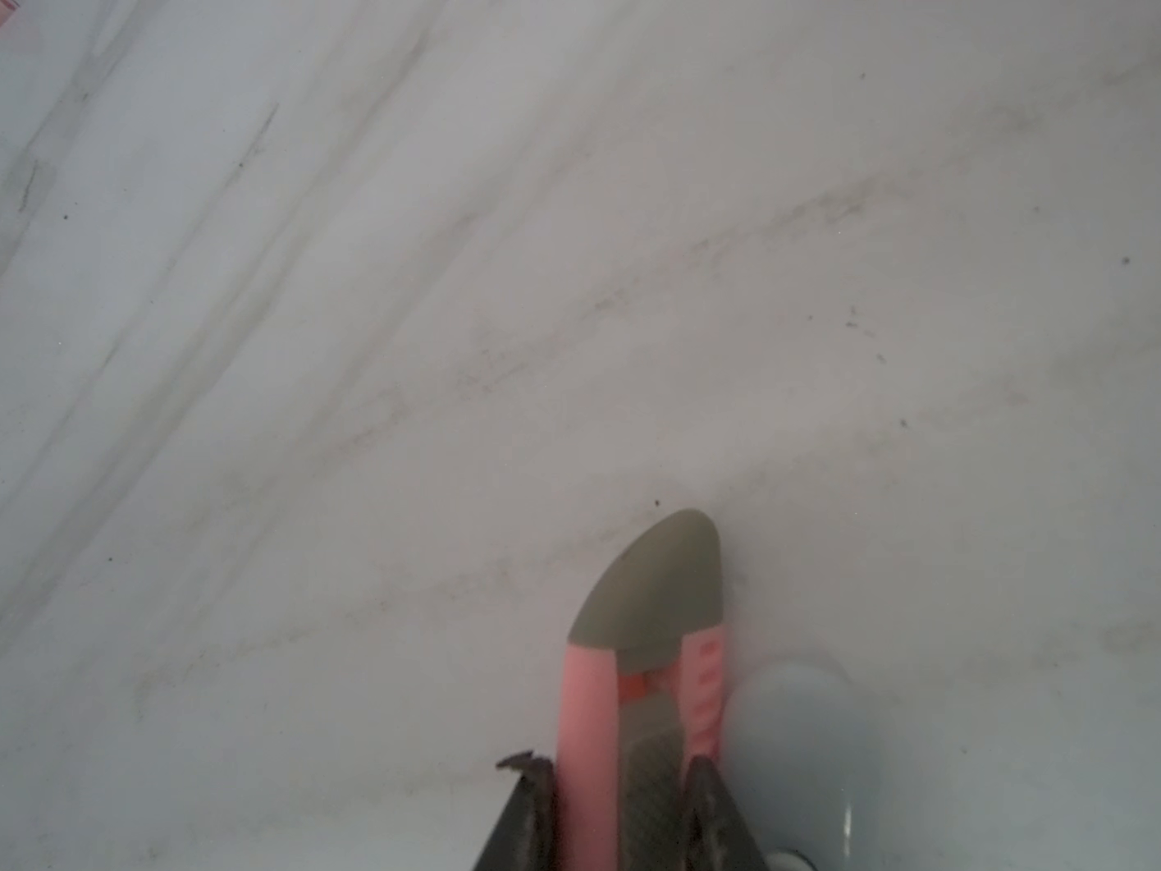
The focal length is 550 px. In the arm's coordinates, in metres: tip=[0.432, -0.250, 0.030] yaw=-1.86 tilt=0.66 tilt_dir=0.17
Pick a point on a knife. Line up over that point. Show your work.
Knife: pixel (645, 683)
Spot straight below the gripper: (623, 792)
Offset right in the picture: about 0.006 m
Offset up in the picture: about 0.018 m
Picture right, in the arm's axes = (cos(yaw), sin(yaw)) = (cos(-1.86), sin(-1.86)) = (-0.285, -0.958)
Picture up, in the arm's axes = (-sin(yaw), cos(yaw)) = (0.958, -0.285)
Move = offset right * picture right + offset up * picture up = 0.006 * (-0.285, -0.958) + 0.018 * (0.958, -0.285) = (0.016, -0.011) m
New position = tip + move = (0.432, -0.250) + (0.016, -0.011) = (0.448, -0.261) m
Length of the move = sqrt(0.016^2 + (-0.011)^2) = 0.019 m
Already lined up (within 0.02 m)? 0.019 < 0.02, so yes
